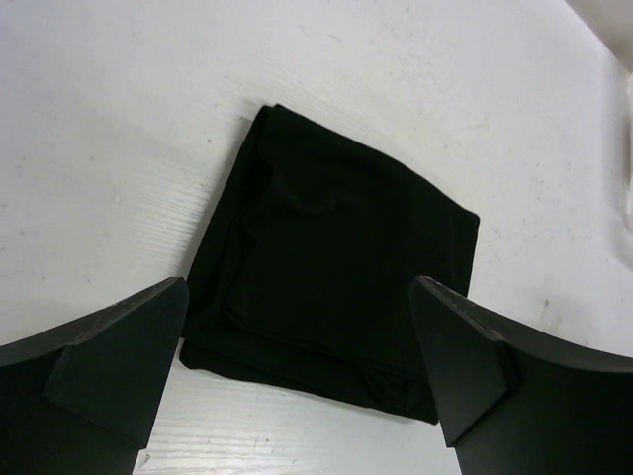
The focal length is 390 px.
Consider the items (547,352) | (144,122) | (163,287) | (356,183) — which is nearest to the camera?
(547,352)

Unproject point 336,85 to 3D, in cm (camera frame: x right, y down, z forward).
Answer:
(2.2, -12.2, 29.9)

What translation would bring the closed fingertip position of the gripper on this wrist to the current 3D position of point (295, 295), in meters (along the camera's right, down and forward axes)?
(-0.004, 0.016, 0.090)

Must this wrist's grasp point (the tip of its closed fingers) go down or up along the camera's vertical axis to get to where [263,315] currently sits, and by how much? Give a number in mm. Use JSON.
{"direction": "down", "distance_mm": 26}

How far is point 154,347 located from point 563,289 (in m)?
0.478

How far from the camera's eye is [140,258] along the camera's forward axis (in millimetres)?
214

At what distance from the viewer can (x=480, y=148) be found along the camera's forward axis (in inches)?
15.34

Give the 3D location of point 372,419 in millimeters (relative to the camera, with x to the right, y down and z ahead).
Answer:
(47, 131, 285)

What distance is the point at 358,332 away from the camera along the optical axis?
0.255 metres

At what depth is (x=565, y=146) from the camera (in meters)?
0.487

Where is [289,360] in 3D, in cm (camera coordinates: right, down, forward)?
(-1.2, 7.1, 23.2)

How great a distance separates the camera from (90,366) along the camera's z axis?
0.086 meters

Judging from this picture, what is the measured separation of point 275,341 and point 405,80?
0.254 m

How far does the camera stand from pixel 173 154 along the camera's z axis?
22.9 cm

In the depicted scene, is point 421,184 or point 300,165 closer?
point 300,165

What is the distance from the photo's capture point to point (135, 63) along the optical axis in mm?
222

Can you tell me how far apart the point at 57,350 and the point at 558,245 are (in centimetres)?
51.1

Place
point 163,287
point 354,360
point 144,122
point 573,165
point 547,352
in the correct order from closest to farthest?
point 547,352
point 163,287
point 144,122
point 354,360
point 573,165

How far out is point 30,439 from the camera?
0.069m

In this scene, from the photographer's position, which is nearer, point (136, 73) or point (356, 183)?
point (136, 73)

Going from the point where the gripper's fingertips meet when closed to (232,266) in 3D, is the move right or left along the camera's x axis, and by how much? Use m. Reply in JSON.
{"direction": "left", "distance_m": 0.039}

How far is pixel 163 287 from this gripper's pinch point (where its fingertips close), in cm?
4.9

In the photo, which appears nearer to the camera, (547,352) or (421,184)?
(547,352)

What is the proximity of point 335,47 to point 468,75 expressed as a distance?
16.9 cm

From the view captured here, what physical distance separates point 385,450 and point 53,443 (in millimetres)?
266

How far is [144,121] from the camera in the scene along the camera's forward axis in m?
0.222

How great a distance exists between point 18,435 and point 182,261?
0.162 meters
